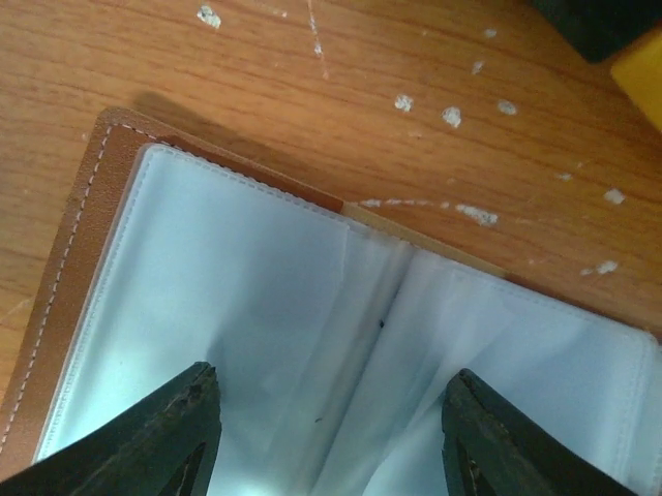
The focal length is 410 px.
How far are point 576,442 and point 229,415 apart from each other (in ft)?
0.28

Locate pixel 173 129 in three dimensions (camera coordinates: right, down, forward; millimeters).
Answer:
(-39, -29, 99)

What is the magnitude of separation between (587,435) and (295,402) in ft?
0.23

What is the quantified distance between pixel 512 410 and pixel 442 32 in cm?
8.6

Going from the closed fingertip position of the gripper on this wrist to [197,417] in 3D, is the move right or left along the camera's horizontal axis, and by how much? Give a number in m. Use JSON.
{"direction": "left", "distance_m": 0.029}

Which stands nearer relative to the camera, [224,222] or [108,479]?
[108,479]

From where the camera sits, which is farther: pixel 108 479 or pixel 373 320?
pixel 373 320

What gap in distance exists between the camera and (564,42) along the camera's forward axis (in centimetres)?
9.8

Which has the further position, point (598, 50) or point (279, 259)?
point (279, 259)

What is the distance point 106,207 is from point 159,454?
61 millimetres

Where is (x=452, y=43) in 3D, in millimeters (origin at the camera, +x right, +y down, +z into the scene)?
(30, -49, 98)

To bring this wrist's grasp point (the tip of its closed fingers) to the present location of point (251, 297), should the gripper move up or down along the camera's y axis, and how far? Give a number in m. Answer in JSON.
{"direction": "up", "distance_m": 0.021}

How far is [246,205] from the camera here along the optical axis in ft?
0.31

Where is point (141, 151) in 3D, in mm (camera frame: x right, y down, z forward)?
(-46, -23, 98)

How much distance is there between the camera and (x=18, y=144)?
0.10m

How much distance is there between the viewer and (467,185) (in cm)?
10.0

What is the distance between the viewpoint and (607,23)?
0.07m

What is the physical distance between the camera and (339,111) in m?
0.10

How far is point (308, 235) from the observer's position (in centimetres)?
9.5

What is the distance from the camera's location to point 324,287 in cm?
9.5

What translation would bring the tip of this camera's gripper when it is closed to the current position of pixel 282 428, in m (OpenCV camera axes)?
(-0.013, 0.011, 0.000)

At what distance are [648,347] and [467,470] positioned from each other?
5.7 centimetres

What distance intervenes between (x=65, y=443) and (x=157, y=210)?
0.06 meters

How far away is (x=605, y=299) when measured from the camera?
101 millimetres

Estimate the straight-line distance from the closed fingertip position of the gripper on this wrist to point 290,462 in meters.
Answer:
0.02
